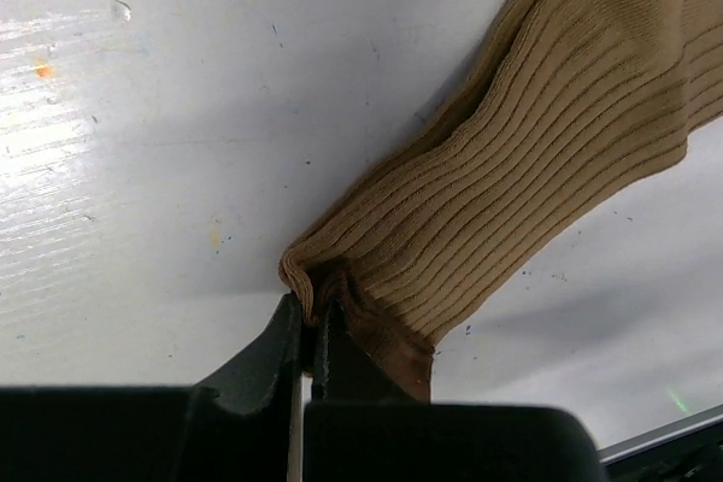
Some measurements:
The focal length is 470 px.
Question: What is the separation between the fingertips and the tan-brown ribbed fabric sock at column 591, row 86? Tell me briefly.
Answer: The tan-brown ribbed fabric sock at column 591, row 86 lies roughly 4.1 inches from the fingertips.

